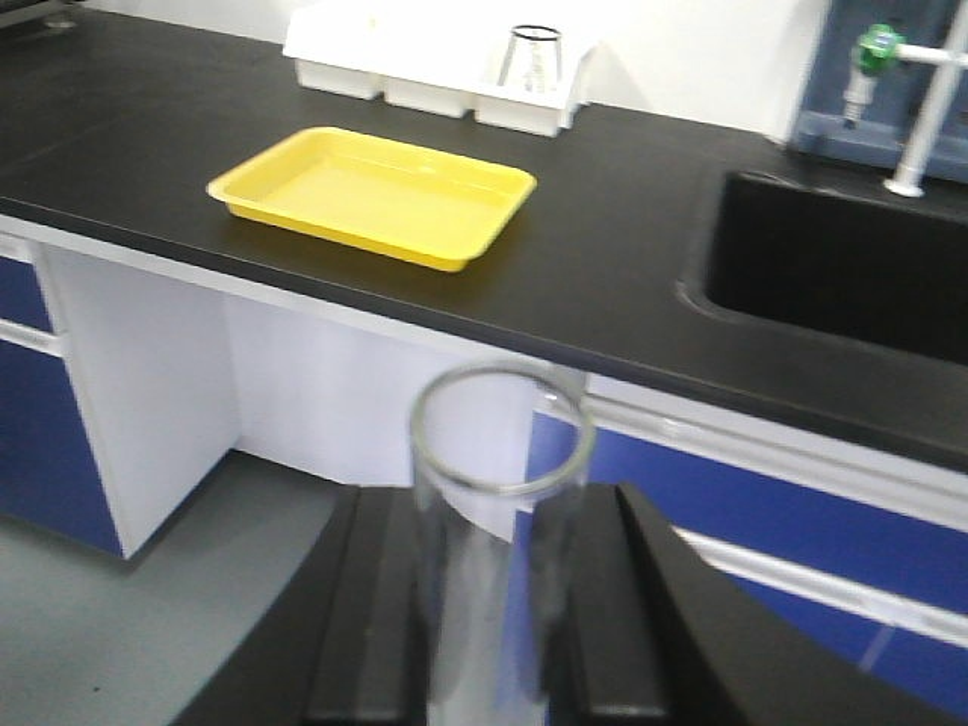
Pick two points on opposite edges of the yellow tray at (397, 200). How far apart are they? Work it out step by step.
Actual size ≈ 33.6 cm
Edge pixels: (242, 165), (504, 225)
Apparent size = sqrt((504 - 242)^2 + (225 - 165)^2) = 269 px
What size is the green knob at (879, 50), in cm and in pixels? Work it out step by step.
Actual size ≈ 4.7 cm
Edge pixels: (863, 35), (892, 63)
Apparent size = sqrt((892 - 863)^2 + (63 - 35)^2) = 40 px
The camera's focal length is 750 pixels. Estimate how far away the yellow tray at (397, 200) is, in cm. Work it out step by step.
Depth = focal length * actual size / apparent size = 750 * 33.6 / 269 = 93.7 cm
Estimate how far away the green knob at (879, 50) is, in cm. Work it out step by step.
Depth = focal length * actual size / apparent size = 750 * 4.7 / 40 = 88.1 cm
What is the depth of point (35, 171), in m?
0.94
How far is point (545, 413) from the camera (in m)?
0.11
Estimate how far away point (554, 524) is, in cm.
9.4
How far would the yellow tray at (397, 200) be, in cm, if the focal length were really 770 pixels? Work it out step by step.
Depth = focal length * actual size / apparent size = 770 * 33.6 / 269 = 96.2 cm
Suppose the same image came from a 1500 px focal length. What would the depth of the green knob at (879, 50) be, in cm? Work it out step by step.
Depth = focal length * actual size / apparent size = 1500 * 4.7 / 40 = 176.2 cm
